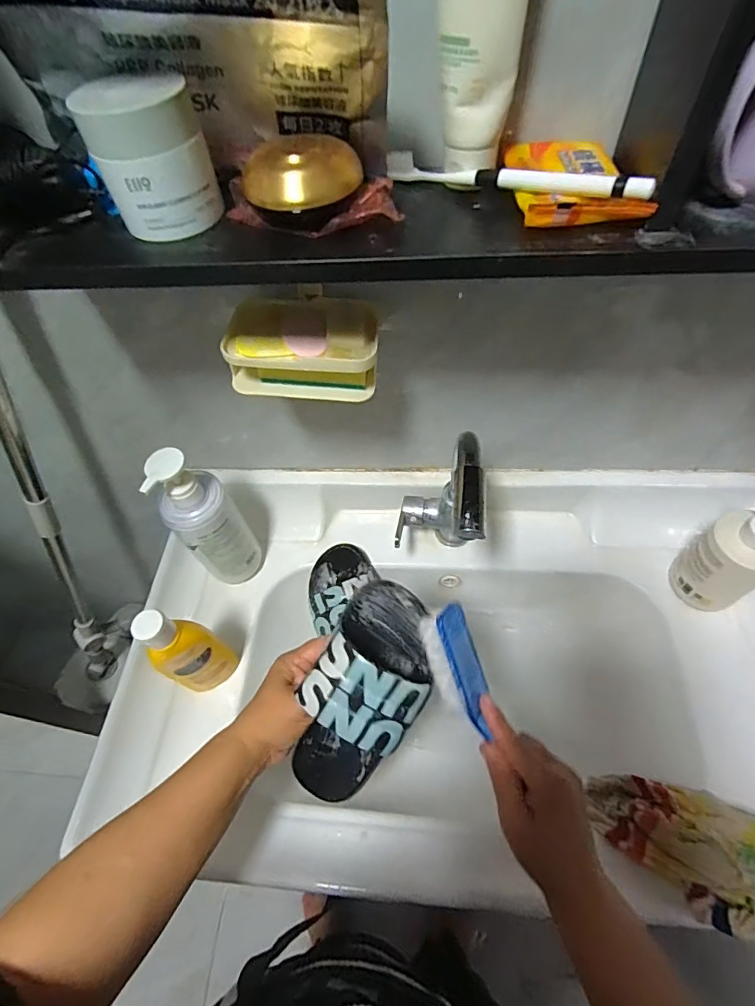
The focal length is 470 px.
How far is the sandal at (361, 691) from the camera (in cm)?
41.9
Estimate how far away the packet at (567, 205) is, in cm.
30.8
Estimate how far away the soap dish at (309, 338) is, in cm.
43.9
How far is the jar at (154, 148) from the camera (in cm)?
31.5
